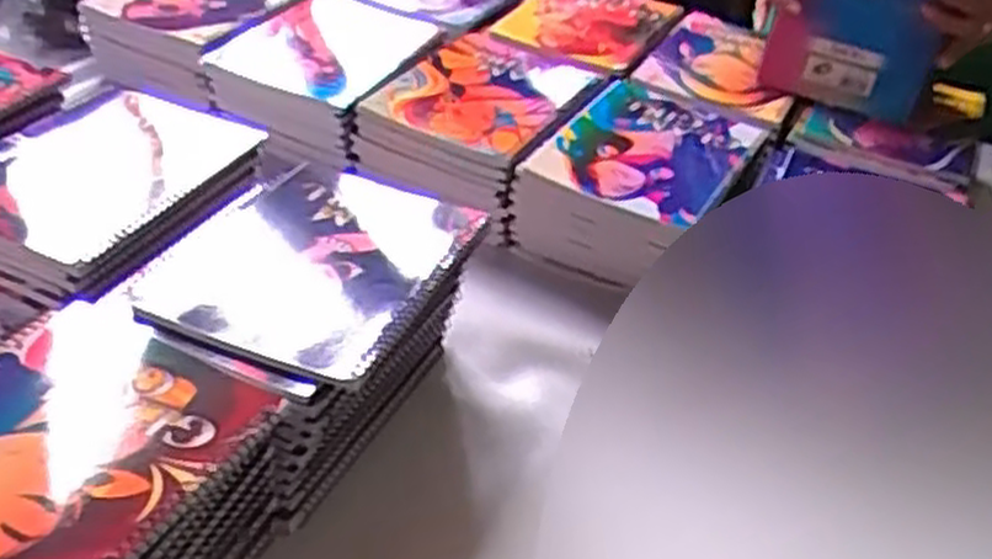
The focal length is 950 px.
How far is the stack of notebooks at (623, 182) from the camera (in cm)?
83.6
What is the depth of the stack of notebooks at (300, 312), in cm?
63.3
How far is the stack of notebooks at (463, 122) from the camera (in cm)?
89.3
